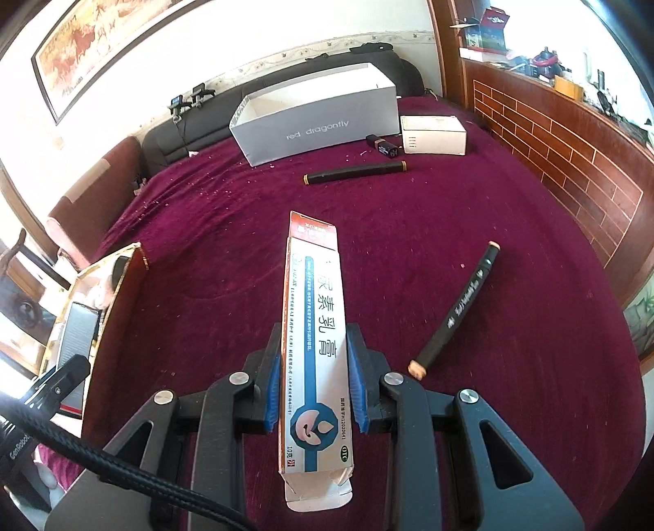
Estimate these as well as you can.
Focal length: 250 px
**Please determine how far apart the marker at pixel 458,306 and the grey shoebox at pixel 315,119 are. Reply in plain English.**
Measured in 3D, the distance from the marker at pixel 458,306 to the grey shoebox at pixel 315,119 is 345mm.

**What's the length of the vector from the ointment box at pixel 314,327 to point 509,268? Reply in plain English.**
Measured in 3D, the distance from the ointment box at pixel 314,327 to point 509,268 is 196mm.

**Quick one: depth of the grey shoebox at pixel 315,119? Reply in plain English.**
In this image, the depth of the grey shoebox at pixel 315,119 is roughly 354mm.

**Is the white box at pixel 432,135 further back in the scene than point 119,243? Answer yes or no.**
No

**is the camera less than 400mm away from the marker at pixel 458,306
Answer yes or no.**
Yes

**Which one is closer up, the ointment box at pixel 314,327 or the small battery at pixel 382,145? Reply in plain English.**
When the ointment box at pixel 314,327 and the small battery at pixel 382,145 are compared by distance to the camera, the closer is the ointment box.

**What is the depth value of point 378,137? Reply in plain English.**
The z-distance from the camera to point 378,137 is 386mm.

